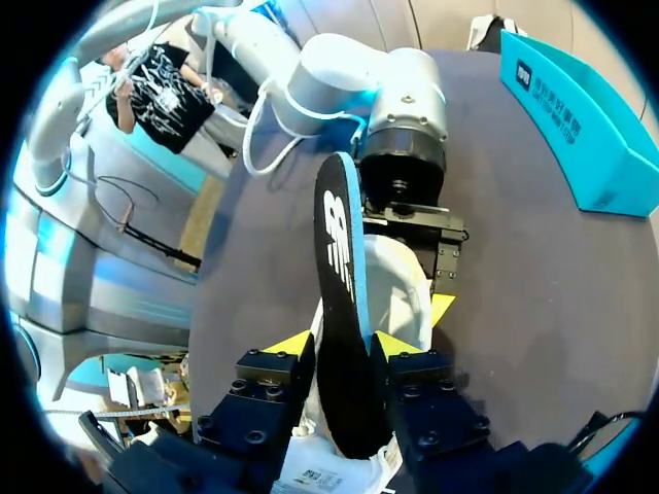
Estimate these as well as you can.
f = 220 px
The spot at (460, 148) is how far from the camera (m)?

0.255 m

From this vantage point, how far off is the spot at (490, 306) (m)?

0.184 m

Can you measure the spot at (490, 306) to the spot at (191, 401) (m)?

0.511 m

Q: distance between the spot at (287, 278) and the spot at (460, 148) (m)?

0.305 m

